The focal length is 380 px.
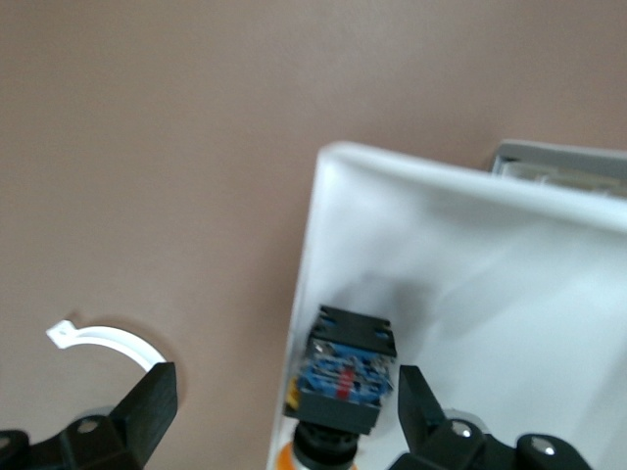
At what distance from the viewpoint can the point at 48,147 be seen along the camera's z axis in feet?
1.248

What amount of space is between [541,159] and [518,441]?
9.26 inches

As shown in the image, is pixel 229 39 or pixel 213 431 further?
pixel 213 431

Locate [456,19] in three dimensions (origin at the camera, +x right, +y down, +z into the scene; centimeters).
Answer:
(11.6, -18.1, 31.2)

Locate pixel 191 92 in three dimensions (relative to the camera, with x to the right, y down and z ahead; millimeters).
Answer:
(-116, -134, 351)

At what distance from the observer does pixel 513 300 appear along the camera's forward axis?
0.171m

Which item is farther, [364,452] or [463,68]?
[463,68]

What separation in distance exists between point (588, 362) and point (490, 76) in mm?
248

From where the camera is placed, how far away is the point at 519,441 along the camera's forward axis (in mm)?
98

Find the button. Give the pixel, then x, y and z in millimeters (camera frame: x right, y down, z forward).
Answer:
[342, 376], at (11, 60, 161)

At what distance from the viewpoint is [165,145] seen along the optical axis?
369 mm

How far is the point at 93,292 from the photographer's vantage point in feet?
1.405

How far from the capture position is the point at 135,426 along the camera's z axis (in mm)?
116

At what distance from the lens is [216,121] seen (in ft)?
1.172

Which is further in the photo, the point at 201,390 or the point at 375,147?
the point at 201,390

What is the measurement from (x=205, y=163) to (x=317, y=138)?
0.371 feet

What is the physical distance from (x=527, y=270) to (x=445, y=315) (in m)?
0.042

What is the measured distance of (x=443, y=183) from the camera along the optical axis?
15.2 cm
